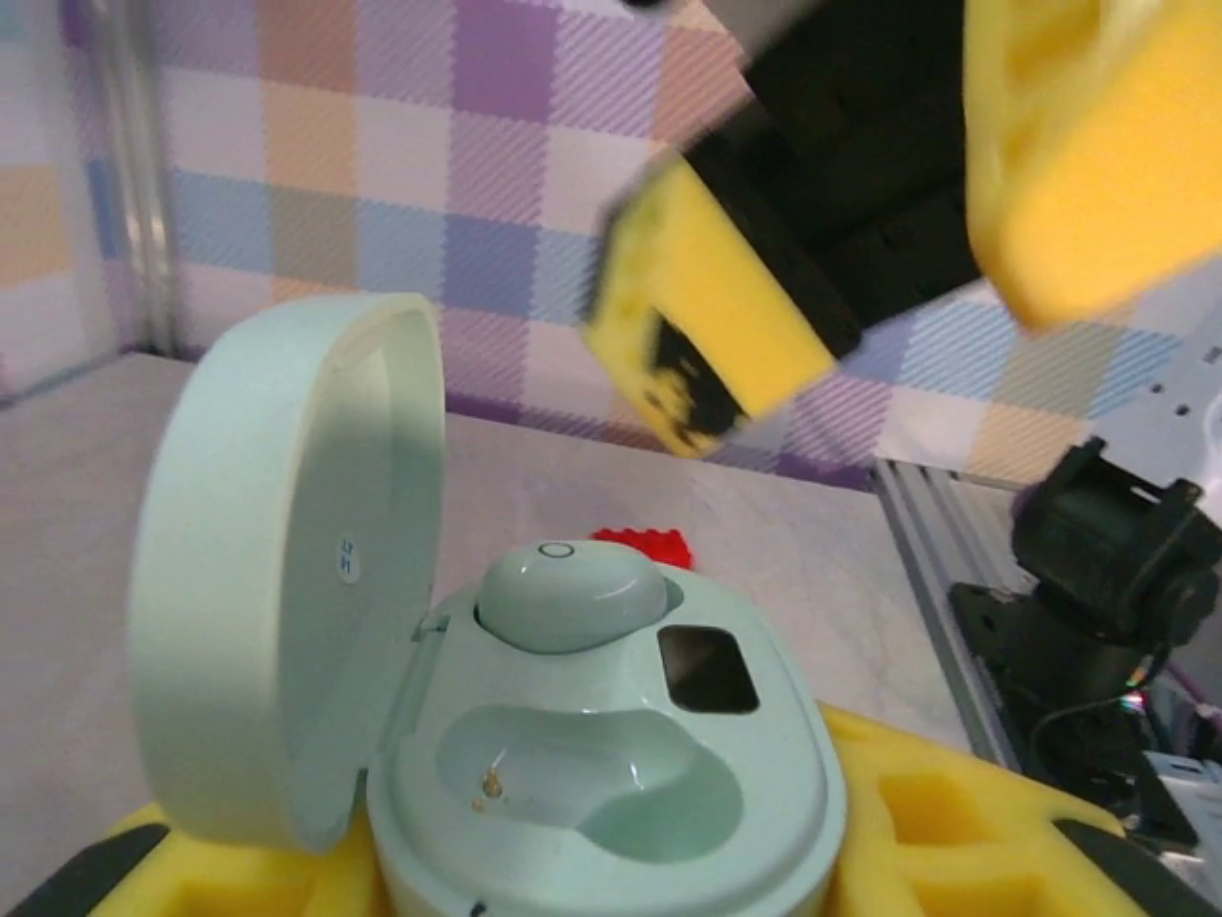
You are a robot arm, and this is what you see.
How wide should I open the fingers to get around the earbud? Round it.
2cm.

please estimate depth for the mint charging case
Round it.
6cm.

